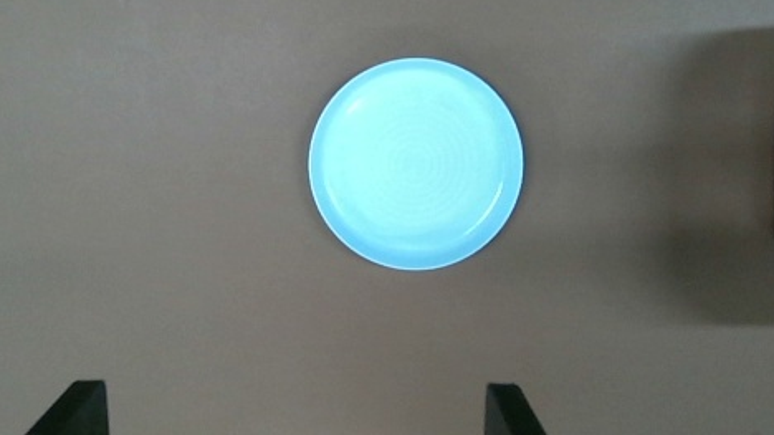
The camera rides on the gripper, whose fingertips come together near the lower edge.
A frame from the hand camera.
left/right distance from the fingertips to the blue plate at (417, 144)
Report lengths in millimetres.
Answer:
82 right
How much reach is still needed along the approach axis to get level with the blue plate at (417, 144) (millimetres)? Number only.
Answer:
415
